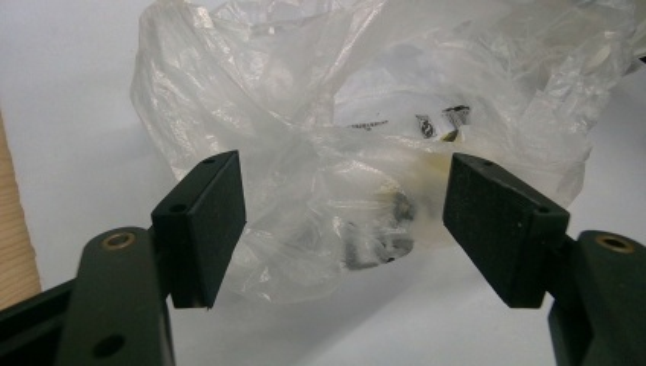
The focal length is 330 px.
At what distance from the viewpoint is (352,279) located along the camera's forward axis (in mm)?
186

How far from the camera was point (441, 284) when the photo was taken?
0.199 meters

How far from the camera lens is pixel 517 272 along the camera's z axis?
0.253 ft

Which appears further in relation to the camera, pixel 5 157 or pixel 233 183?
pixel 5 157

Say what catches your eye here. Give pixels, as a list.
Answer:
- bag [366,138]

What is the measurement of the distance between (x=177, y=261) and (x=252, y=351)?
0.331 feet

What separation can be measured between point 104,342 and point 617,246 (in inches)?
3.74

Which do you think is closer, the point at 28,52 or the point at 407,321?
the point at 407,321

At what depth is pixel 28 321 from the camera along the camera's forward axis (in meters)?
0.061

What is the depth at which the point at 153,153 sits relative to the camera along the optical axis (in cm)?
20.3

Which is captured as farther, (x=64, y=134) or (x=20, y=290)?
(x=64, y=134)

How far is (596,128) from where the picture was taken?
345 mm

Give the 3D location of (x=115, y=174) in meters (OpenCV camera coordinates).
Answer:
(-0.120, -0.005, 0.190)

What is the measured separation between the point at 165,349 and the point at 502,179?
0.083 m

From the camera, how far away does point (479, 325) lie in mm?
190

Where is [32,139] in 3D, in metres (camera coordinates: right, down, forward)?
(-0.167, -0.025, 0.189)

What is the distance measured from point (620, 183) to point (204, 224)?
14.86 inches

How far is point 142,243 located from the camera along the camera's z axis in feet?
0.226
